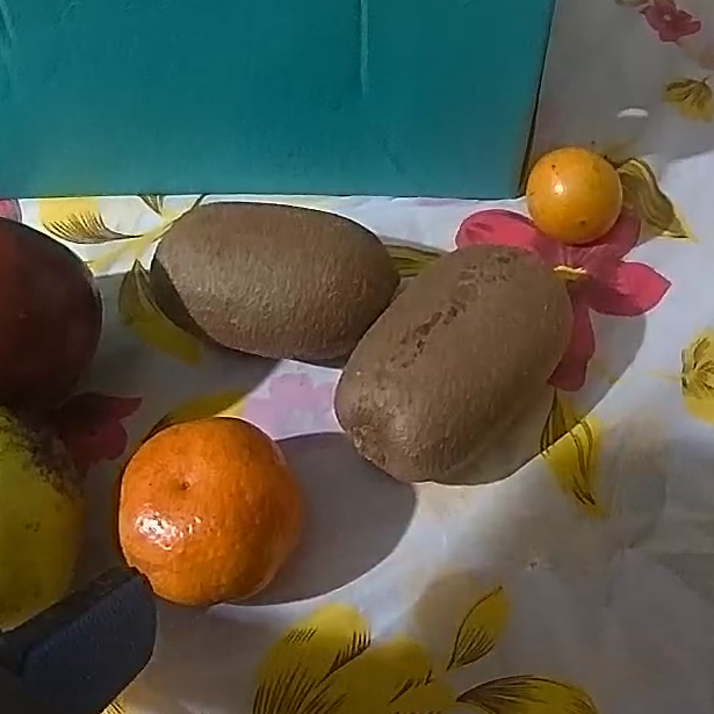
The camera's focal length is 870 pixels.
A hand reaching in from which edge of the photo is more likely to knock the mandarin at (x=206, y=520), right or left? Left.
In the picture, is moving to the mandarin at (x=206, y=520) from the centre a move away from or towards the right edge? Away from.
